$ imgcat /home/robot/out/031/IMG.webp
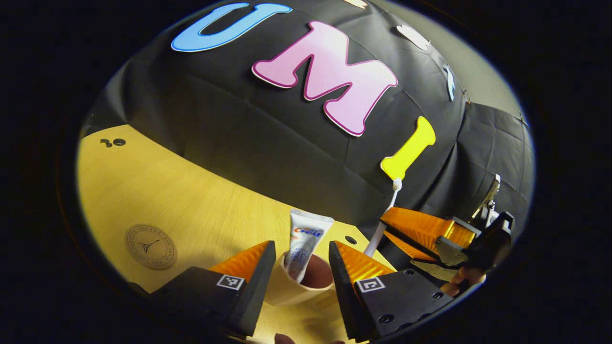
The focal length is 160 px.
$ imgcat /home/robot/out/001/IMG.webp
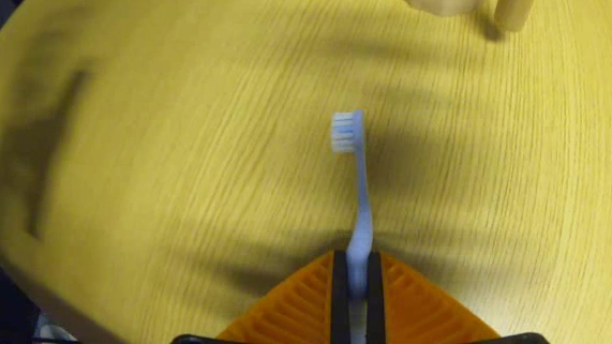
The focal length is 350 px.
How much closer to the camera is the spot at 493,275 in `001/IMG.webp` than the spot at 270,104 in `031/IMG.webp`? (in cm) 18.0 centimeters.
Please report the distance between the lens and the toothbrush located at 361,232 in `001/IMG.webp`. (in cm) 15.4 centimeters.
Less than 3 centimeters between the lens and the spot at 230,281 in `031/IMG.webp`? No.
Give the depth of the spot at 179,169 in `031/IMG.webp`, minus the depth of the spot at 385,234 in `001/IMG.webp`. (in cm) 14.2 centimeters.
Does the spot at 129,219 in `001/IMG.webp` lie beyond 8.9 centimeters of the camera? Yes.
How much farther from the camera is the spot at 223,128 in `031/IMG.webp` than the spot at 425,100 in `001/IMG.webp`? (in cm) 15.3 centimeters.
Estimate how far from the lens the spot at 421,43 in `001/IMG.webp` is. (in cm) 19.5 centimeters.
